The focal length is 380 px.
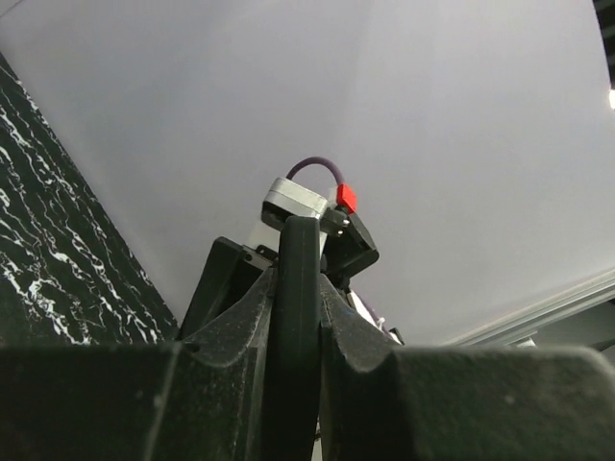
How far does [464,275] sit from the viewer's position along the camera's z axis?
0.78m

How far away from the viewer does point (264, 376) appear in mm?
87

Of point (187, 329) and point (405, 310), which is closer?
point (187, 329)

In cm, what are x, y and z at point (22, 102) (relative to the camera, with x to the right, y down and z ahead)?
(-52.0, -24.6, 69.5)

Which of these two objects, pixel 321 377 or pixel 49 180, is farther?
pixel 49 180

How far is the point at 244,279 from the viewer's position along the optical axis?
0.29 m

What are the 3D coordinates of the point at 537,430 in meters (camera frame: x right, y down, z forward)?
(0.019, 0.016, 0.029)

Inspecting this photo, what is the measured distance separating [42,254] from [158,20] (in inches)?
18.77

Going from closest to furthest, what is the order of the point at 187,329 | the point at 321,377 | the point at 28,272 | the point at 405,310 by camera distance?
the point at 321,377, the point at 187,329, the point at 28,272, the point at 405,310

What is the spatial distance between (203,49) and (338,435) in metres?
0.78

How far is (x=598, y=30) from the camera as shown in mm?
634

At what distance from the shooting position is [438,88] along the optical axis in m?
0.68

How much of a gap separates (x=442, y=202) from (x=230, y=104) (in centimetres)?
45.6

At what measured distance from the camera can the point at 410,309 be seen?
0.81 meters

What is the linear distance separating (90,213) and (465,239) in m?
0.74

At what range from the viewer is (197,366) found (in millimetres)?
41

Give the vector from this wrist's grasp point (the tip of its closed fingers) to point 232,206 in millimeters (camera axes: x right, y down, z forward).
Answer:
(-138, -73, 623)

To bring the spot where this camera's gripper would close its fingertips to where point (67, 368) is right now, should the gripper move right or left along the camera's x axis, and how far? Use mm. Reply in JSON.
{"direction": "left", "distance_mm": 19}

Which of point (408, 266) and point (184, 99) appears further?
point (408, 266)

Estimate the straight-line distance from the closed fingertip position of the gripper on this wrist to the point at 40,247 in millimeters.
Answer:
583

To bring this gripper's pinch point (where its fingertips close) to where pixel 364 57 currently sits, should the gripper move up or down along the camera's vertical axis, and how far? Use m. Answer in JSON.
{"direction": "up", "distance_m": 0.336}

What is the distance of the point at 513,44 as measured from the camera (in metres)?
0.65

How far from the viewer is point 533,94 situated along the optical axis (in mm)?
668

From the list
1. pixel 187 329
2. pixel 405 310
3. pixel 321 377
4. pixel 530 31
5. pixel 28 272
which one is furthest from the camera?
pixel 405 310

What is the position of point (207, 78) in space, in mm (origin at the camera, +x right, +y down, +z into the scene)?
(-180, -299, 721)

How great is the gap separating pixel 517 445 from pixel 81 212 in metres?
0.80

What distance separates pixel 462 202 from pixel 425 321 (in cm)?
27.0
